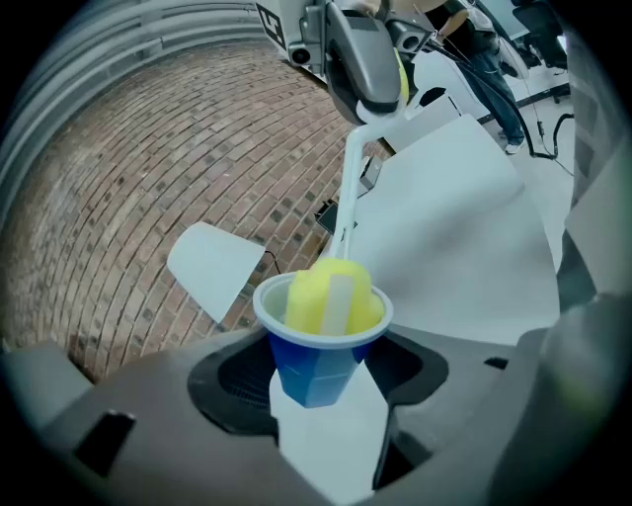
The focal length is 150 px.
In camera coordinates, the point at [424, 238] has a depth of 24.5 centimeters.
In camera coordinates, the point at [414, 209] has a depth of 31.2 centimeters.
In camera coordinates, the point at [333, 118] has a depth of 82.8 centimeters.
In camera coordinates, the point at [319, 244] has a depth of 63.1 centimeters.
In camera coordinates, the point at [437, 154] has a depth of 34.2 centimeters.
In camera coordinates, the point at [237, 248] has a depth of 29.0 centimeters.
